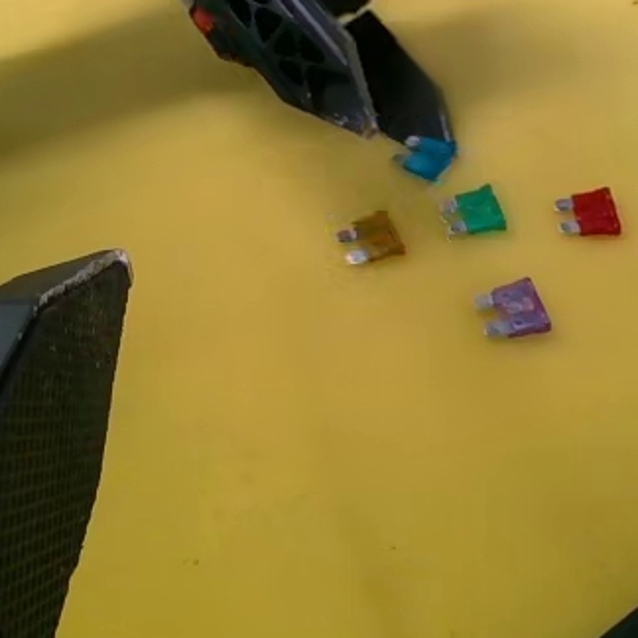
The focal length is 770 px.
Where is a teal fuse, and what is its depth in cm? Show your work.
Pixel: (475, 211)
Edges: (449, 223), (499, 205)
Size in pixels = √((499 - 449)² + (223 - 205)²) = 53 px
Real size ≈ 1.9 cm
Distance from the camera = focal length · real size / size in pixels = 770 · 1.9 / 53 = 27.6 cm
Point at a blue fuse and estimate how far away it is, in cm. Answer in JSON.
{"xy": [428, 160], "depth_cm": 28.0}
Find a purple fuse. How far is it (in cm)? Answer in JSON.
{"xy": [514, 300], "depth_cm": 23.3}
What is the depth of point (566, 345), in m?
0.225
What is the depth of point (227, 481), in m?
0.201
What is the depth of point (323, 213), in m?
0.269
